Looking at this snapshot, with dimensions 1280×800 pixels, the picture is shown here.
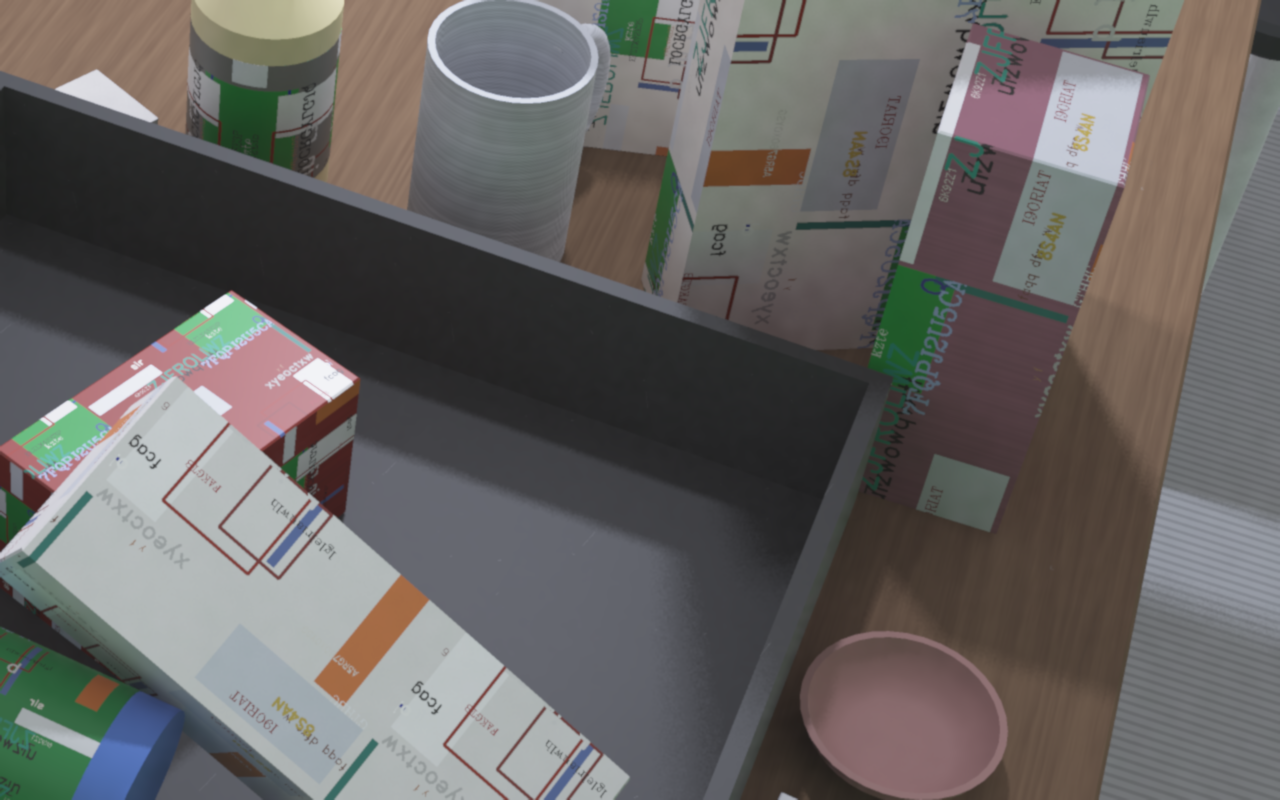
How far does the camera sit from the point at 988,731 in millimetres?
1034

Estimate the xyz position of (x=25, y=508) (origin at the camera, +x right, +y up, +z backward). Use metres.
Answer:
(-0.226, -0.040, -0.981)

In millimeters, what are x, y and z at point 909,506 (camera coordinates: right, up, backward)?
(114, -45, -1134)

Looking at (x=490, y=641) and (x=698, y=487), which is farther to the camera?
(x=698, y=487)

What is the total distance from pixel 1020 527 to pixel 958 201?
0.18 meters

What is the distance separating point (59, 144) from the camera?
3.722 ft

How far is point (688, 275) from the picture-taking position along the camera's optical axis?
1144 mm

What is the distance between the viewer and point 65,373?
1111 millimetres

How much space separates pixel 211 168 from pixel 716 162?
0.692 feet

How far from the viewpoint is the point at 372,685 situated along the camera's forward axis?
0.86m

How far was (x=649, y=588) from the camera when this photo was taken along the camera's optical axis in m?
1.08

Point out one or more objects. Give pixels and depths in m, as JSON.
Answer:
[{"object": "bowl", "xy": [903, 716], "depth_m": 1.049}]

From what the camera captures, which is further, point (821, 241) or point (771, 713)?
point (821, 241)

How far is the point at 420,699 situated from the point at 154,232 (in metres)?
0.35

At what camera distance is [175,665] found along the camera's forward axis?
843 millimetres

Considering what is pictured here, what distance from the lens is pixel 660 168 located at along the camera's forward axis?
1268 mm

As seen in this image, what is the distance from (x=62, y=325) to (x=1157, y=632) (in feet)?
3.88

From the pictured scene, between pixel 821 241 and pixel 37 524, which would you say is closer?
pixel 37 524
